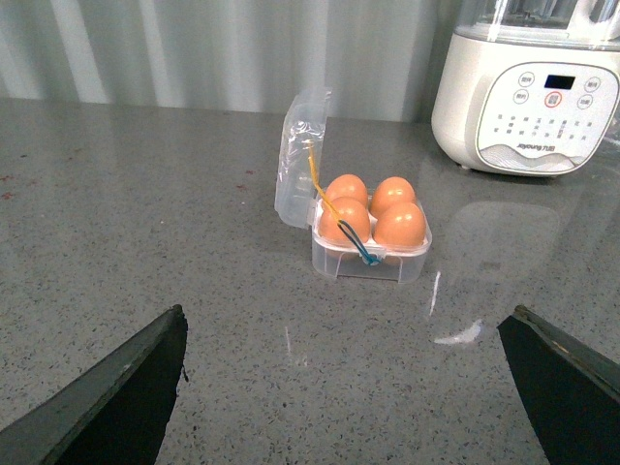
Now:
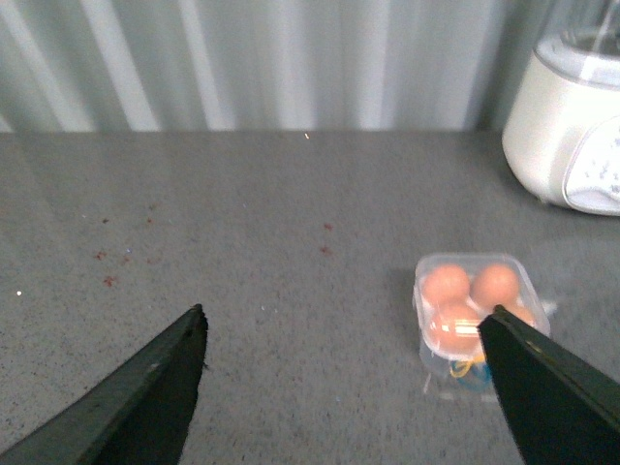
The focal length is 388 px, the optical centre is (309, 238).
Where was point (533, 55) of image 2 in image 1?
[452, 35]
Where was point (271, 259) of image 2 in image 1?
[185, 190]
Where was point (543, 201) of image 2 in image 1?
[464, 165]
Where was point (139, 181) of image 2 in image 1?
[72, 133]
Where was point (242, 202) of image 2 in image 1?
[171, 152]
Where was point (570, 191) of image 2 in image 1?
[481, 146]
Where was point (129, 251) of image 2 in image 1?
[39, 177]
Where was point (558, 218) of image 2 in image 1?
[475, 179]
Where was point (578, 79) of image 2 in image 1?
[486, 40]
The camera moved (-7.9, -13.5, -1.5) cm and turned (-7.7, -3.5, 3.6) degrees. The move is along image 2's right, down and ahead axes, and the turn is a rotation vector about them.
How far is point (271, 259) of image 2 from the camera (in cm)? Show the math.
Same point in image 1: (185, 190)
Lens distortion: small
Corrected for the turn = (185, 190) rotated by (7.7, 3.5, -3.6) degrees = (204, 145)
Parallax in y = 145 - 259 = -114 px
Pixels from centre = 145 - 238 = -93 px
Depth = (focal length * move down - pixels from centre * move ahead) / parallax = (388 * (-13.5) - (-93) * (-1.5)) / (-114) = (-5238 - 139.5) / (-114) = -5377.5 / (-114) = 47.2 cm
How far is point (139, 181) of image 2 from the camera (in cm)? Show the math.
Same point in image 1: (72, 133)
Lens distortion: small
Corrected for the turn = (72, 133) rotated by (7.7, 3.5, -3.6) degrees = (86, 94)
Parallax in y = 94 - 181 = -87 px
Pixels from centre = 94 - 238 = -144 px
Depth = (focal length * move down - pixels from centre * move ahead) / parallax = (388 * (-13.5) - (-144) * (-1.5)) / (-87) = (-5238 - 216) / (-87) = -5454 / (-87) = 62.7 cm
